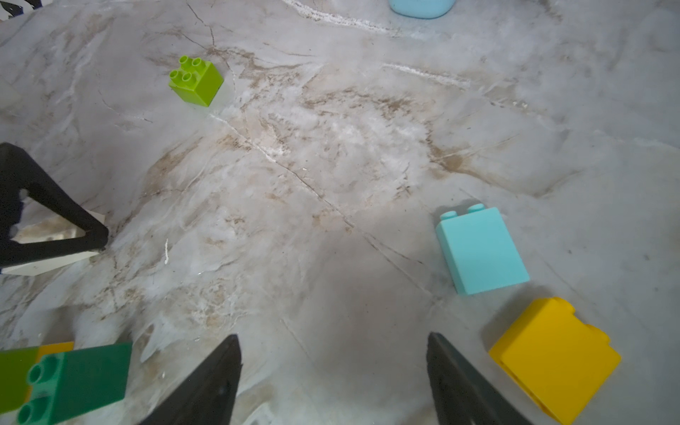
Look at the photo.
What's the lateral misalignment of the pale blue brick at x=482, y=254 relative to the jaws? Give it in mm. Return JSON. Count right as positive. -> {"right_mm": 78}
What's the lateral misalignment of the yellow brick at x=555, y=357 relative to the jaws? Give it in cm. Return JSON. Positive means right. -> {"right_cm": 9.9}
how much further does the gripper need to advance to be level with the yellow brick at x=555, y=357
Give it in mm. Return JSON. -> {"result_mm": 7}
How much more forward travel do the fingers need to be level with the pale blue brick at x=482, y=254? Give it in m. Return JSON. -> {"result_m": 0.042}
